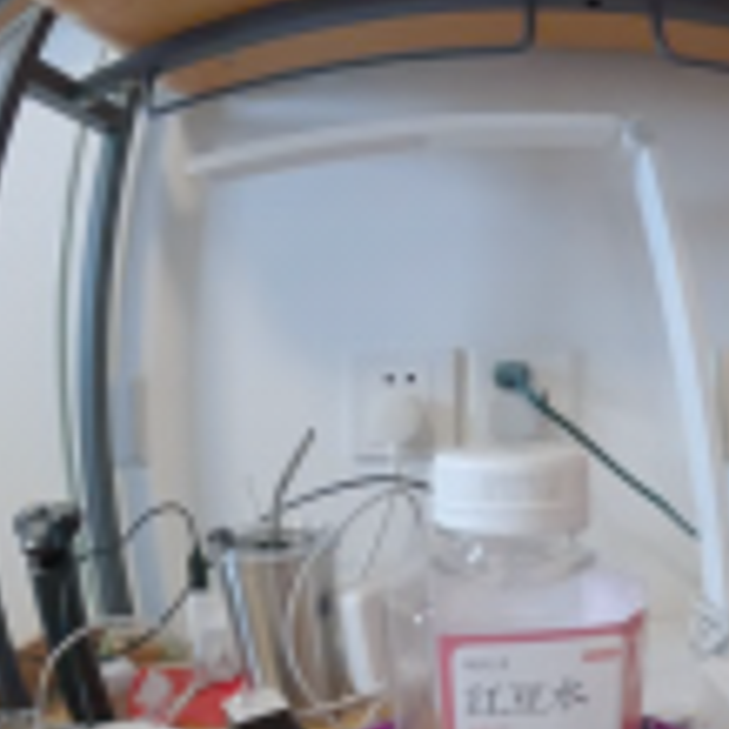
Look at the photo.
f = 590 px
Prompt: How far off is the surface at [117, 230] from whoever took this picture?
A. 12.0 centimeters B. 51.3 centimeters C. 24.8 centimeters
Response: B

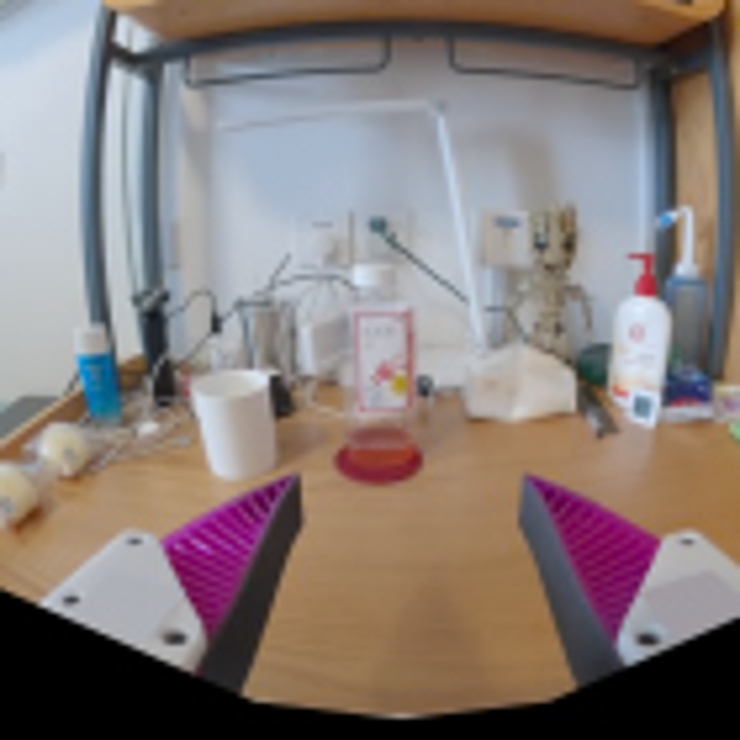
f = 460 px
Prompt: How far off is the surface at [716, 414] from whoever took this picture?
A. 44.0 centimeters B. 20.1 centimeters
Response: A

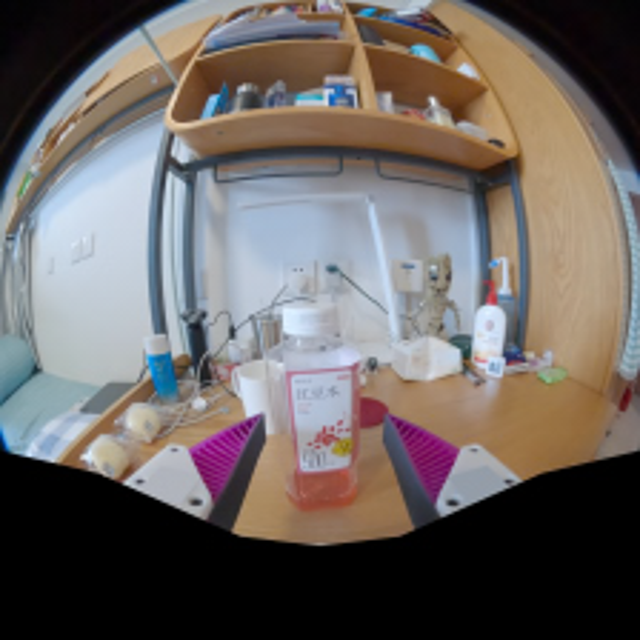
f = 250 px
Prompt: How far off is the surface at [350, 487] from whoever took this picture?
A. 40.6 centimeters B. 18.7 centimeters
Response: B

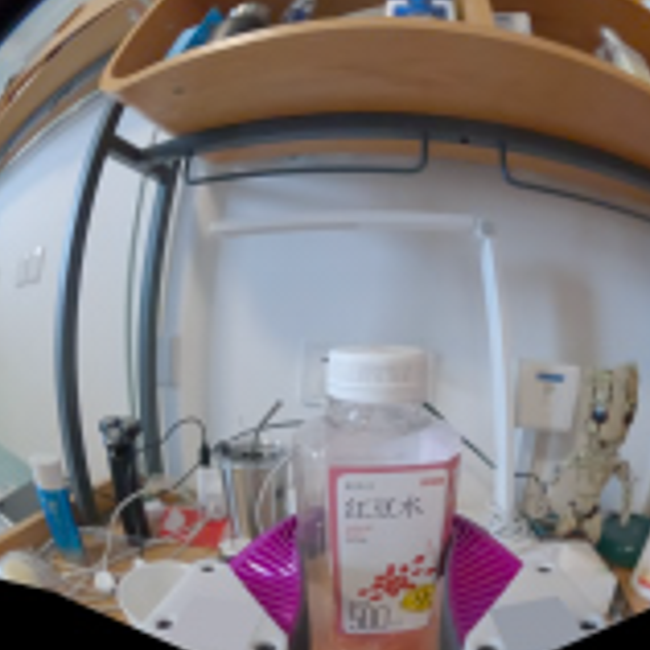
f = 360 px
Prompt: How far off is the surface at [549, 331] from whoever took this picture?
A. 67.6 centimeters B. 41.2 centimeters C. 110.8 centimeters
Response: B

